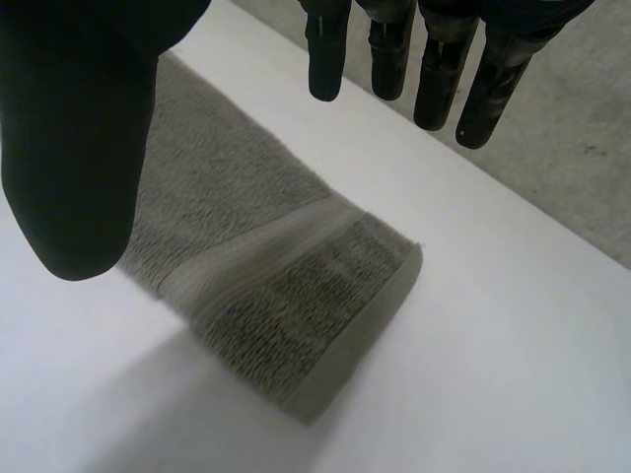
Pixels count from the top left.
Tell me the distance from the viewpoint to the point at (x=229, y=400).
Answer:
185 mm.
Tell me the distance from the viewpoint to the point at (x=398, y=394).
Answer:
224 mm.
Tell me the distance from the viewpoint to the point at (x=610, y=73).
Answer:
500 mm.
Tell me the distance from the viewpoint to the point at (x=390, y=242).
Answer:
323 mm.
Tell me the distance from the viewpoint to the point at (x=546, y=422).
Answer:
256 mm.
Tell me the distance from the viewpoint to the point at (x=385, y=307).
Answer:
271 mm.
